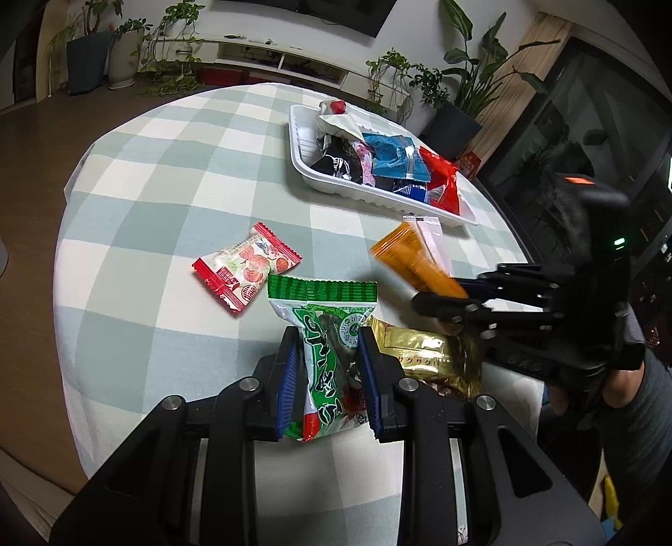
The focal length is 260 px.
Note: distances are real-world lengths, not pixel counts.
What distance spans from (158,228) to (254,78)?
202.8cm

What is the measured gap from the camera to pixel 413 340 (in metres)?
0.172

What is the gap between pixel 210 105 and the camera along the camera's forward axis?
0.317 meters

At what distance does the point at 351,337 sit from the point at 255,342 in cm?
6.7

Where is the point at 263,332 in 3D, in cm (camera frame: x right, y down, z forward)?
(-4.2, 4.0, 15.9)

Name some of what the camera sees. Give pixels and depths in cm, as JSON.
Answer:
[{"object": "red packet", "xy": [440, 181], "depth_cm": 33.7}, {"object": "green packet", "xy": [326, 357], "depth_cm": 10.9}, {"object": "black packet", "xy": [337, 161], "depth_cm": 26.4}, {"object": "blue packet", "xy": [397, 157], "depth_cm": 30.0}, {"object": "desk", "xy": [146, 175], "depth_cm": 19.5}]

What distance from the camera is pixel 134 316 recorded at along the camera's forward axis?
0.128 m

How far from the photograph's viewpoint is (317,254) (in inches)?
8.52

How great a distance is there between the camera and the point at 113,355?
0.108 metres

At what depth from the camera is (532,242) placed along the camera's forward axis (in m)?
1.883

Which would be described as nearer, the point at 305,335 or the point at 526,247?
the point at 305,335

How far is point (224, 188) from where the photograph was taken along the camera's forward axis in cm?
22.2

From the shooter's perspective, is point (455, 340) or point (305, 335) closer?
point (305, 335)

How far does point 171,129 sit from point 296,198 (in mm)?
198

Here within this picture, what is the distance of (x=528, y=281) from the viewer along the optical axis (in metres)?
0.163

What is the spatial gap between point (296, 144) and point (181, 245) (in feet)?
0.540

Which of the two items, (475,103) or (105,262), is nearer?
(105,262)

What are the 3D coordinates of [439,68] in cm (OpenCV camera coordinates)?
(96.8, -176.0, 160.7)
